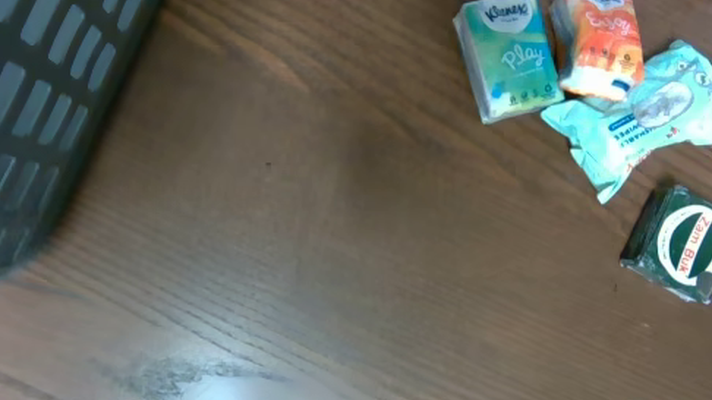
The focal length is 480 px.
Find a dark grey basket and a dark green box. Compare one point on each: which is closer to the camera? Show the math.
Dark grey basket: at (18, 62), depth: about 18.3 cm
Dark green box: at (686, 238), depth: about 32.5 cm
Comparison: 18.3 < 32.5
Closer: dark grey basket
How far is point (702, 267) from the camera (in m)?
0.326
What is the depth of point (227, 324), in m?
0.313
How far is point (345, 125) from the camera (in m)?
0.318
